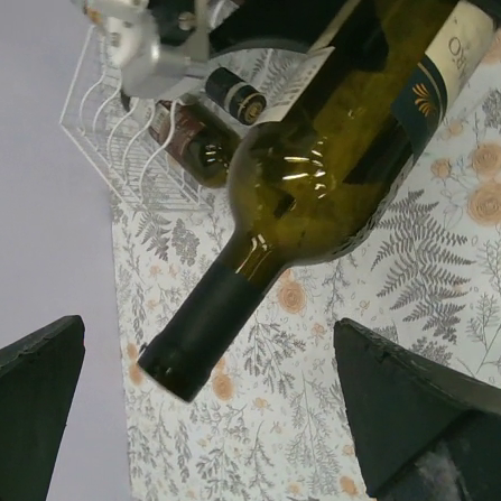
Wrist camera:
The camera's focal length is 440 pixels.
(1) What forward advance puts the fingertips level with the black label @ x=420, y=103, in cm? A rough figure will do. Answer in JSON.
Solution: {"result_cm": 9}
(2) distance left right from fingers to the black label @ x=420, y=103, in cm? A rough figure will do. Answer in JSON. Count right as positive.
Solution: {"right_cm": 9}
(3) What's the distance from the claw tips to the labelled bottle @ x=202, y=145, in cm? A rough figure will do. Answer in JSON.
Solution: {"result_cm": 39}
